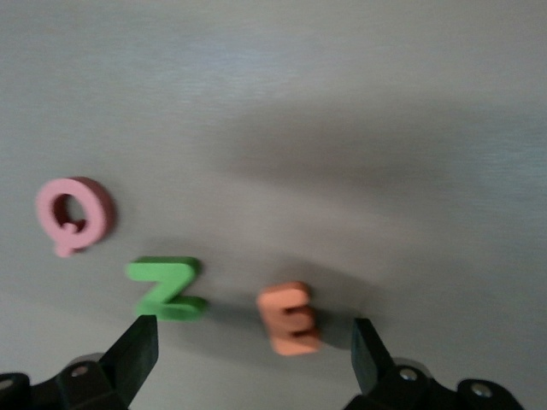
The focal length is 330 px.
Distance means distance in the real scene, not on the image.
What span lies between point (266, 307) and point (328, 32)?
11.1 cm

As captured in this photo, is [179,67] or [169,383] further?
[169,383]

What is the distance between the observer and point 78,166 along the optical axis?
147 millimetres

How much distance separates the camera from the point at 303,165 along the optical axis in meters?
0.13

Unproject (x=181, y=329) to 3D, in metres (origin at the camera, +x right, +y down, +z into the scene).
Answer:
(-0.046, 0.059, 0.161)

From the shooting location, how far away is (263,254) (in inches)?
5.68

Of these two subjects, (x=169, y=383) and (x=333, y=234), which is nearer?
(x=333, y=234)

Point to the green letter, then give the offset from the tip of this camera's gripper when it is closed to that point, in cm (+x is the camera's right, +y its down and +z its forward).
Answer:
(167, 288), offset (-3.8, -2.7, -1.7)

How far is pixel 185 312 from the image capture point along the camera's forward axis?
0.493ft

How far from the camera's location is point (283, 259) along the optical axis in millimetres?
143

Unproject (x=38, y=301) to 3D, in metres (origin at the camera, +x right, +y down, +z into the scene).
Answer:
(-0.123, 0.048, 0.170)

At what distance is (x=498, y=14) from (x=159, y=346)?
19.7 centimetres

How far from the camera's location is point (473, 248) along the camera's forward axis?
13.0cm

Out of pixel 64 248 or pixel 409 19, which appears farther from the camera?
pixel 64 248

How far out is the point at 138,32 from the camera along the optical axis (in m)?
0.13

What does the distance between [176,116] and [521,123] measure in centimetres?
12.9

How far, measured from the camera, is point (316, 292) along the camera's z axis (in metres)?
0.14

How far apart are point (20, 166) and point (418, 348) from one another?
0.20 m
